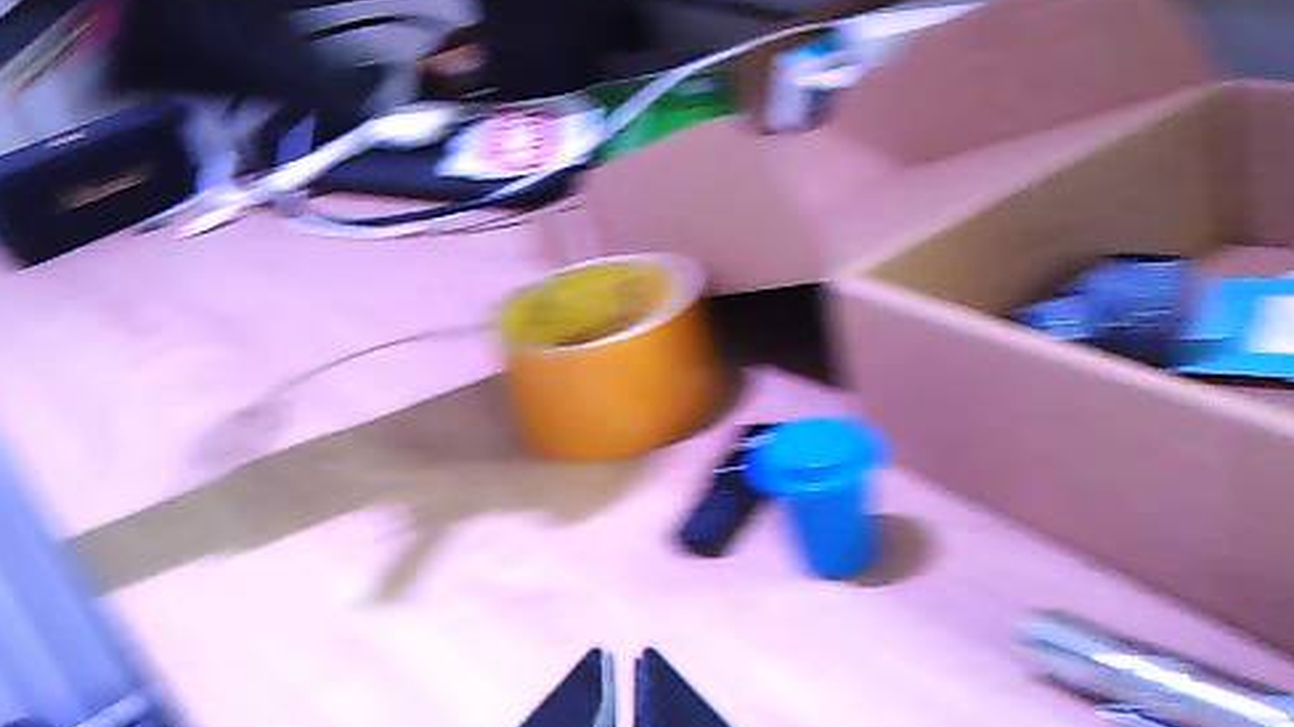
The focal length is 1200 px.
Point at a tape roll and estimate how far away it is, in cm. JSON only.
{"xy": [611, 354], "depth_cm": 44.3}
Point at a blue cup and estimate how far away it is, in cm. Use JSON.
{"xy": [818, 489], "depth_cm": 34.9}
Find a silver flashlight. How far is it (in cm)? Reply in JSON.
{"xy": [1236, 707], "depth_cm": 27.6}
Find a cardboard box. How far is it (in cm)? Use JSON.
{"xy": [1120, 401], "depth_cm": 30.9}
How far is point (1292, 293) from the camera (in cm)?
44.5
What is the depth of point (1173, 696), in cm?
28.6
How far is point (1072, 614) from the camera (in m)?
0.335
